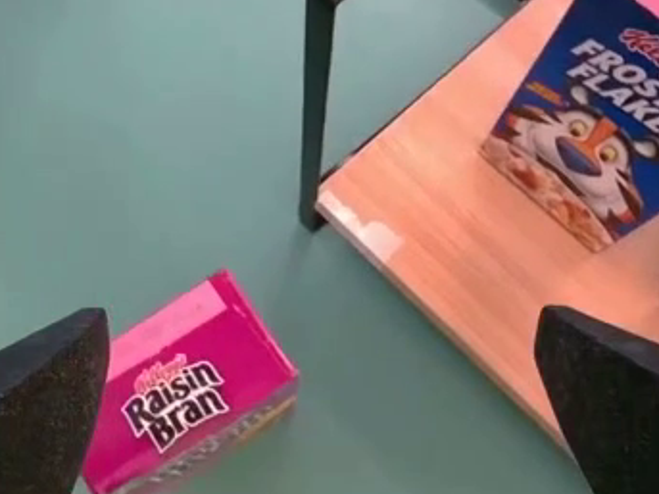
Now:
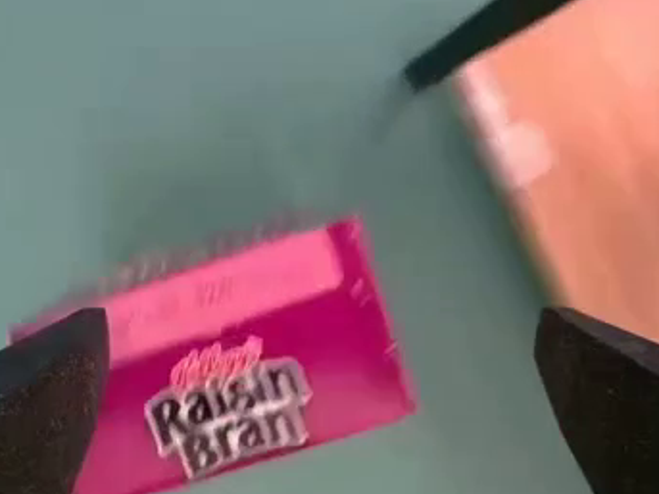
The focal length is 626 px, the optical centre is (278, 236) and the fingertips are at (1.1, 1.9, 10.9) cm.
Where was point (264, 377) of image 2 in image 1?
[191, 374]
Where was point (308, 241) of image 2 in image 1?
[203, 288]
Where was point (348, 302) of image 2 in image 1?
[233, 318]
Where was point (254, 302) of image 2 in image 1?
[176, 332]
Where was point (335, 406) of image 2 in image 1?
[241, 383]
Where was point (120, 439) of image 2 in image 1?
[106, 434]
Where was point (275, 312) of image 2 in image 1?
[190, 334]
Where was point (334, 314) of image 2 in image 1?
[225, 327]
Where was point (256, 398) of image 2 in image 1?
[190, 388]
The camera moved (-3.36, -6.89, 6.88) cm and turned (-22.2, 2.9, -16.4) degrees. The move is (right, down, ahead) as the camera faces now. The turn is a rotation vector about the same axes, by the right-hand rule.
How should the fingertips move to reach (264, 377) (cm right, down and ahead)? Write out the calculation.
In image 1: (191, 374)
Lens distortion: small
Corrected for the turn = (191, 374) rotated by (22.2, -2.9, 16.4) degrees = (158, 96)
Disparity in y = 96 − 377 = -281 px
Pixels from centre = 96 − 236 = -140 px
Depth = (focal length × move down − pixels from centre × move ahead) / disparity = (626 × (-6.89) − (-140) × 6.88) / (-281) = (-4313.14 − (-963.2)) / (-281) = -3349.94 / (-281) = 11.9 cm
Right of the camera = (x − centre x) × depth / focal length = (264 − 278) × 11.9 / 626 = -0.3 cm
Down from the camera = (y − centre y) × depth / focal length = (377 − 236) × 11.9 / 626 = 2.7 cm
From the fingertips = (right, down, depth) − fingertips = (-0.3, 2.7, 11.9) − (1.1, 1.9, 10.9) = (-1.4, 0.8, 1.0) cm
Between the fingers? maybe
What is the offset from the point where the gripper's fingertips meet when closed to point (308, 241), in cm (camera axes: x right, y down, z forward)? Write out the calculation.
In image 1: (203, 288)
Lens distortion: small
Corrected for the turn = (203, 288) rotated by (22.2, -2.9, 16.4) degrees = (190, 12)
Disparity in y = 12 − 241 = -229 px
Pixels from centre = 12 − 236 = -224 px
Depth = (focal length × move down − pixels from centre × move ahead) / disparity = (626 × (-6.89) − (-224) × 6.88) / (-229) = (-4313.14 − (-1541.12)) / (-229) = -2772.02 / (-229) = 12.1 cm
Right of the camera = (x − centre x) × depth / focal length = (308 − 278) × 12.1 / 626 = 0.6 cm
Down from the camera = (y − centre y) × depth / focal length = (241 − 236) × 12.1 / 626 = 0.1 cm
From the fingertips = (right, down, depth) − fingertips = (0.6, 0.1, 12.1) − (1.1, 1.9, 10.9) = (-0.5, -1.8, 1.2) cm
Between the fingers? no
